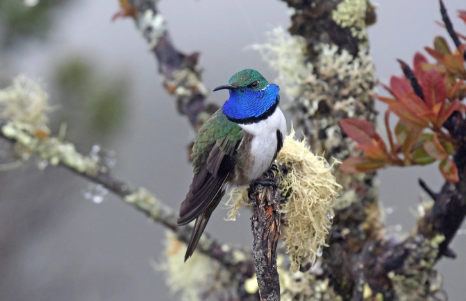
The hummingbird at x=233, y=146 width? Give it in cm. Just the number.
3.6
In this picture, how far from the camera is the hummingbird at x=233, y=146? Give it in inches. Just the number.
10.7
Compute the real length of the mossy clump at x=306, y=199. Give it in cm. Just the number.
6.6
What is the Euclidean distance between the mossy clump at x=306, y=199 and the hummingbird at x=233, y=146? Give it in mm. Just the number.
46
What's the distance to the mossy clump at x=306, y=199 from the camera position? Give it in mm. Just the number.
286
